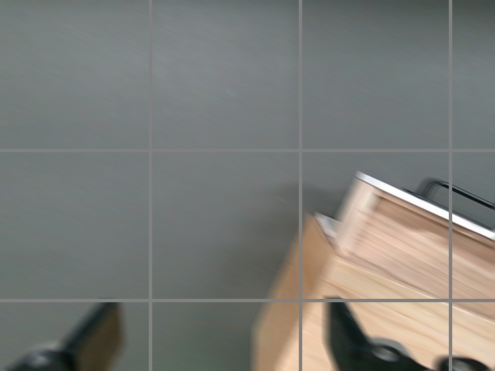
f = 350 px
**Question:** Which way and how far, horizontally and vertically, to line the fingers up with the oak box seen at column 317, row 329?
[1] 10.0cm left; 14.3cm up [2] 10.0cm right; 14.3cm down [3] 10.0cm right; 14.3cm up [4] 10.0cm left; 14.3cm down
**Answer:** [2]

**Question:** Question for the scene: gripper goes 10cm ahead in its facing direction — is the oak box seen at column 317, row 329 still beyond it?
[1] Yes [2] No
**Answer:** [1]

